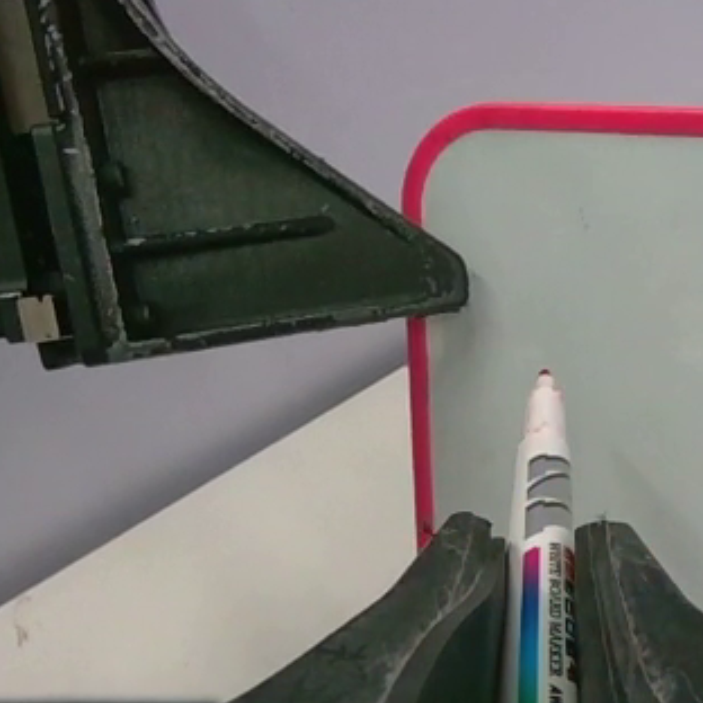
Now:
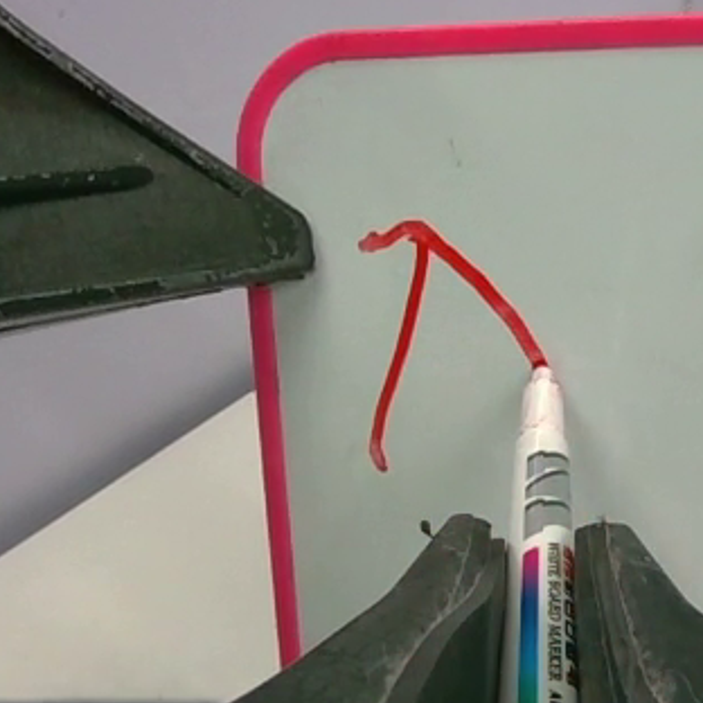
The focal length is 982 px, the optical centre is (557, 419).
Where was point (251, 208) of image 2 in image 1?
[415, 251]
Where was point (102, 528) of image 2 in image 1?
[300, 462]
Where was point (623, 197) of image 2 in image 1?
out of view
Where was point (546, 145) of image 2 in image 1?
[662, 213]
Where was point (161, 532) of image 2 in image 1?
[348, 472]
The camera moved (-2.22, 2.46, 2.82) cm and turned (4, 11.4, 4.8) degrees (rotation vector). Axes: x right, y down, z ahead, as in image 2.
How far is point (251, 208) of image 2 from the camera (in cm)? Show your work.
In image 1: (415, 251)
Lens distortion: small
Corrected for the turn = (415, 251) rotated by (-4, -11.4, -4.8) degrees = (198, 336)
Disparity in y = 336 - 208 = 128 px
Pixels from centre = 336 - 419 = -83 px
Depth = (focal length · move down - pixels from centre · move ahead) / disparity = (982 · 2.46 - (-83) · 2.82) / 128 = (2415.72 - (-234.06)) / 128 = 2649.78 / 128 = 20.7 cm
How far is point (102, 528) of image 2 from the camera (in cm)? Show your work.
In image 1: (300, 462)
Lens distortion: small
Corrected for the turn = (300, 462) rotated by (-4, -11.4, -4.8) degrees = (82, 569)
Disparity in y = 569 - 528 = 41 px
Pixels from centre = 569 - 419 = 150 px
Depth = (focal length · move down - pixels from centre · move ahead) / disparity = (982 · 2.46 - 150 · 2.82) / 41 = (2415.72 - 423) / 41 = 1992.72 / 41 = 48.6 cm
